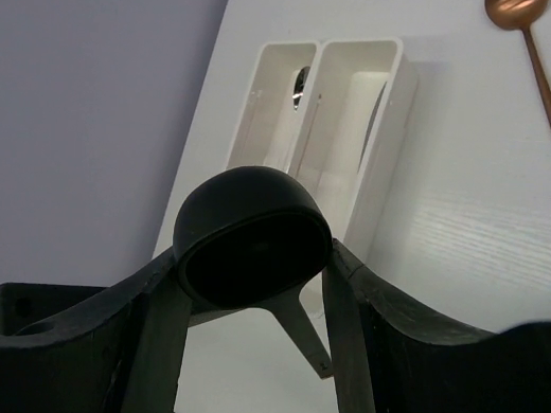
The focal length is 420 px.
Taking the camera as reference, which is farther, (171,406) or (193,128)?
(193,128)

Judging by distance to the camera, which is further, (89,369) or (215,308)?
(215,308)

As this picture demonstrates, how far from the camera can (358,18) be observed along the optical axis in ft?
1.600

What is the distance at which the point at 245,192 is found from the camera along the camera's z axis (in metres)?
0.121

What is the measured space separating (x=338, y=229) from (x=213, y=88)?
0.337 m

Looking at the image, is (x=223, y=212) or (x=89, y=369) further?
(x=223, y=212)

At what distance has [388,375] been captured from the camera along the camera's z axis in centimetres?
6.3

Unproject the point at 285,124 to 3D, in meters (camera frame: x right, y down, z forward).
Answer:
(0.013, -0.104, 0.531)

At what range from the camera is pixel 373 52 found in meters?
0.411

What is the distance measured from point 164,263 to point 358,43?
358 millimetres

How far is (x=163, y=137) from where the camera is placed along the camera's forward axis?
0.688 metres

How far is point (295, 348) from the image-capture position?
46.3cm

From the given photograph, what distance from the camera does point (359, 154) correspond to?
448mm

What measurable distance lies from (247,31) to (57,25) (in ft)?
0.857

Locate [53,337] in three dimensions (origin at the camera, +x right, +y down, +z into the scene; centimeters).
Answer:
(-3.6, 2.1, 6.8)

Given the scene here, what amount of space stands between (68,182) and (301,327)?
1.770 ft

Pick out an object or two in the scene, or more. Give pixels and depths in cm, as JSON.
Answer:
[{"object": "black spoon", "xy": [251, 235], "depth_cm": 14.4}]

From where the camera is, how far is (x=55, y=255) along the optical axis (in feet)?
2.002
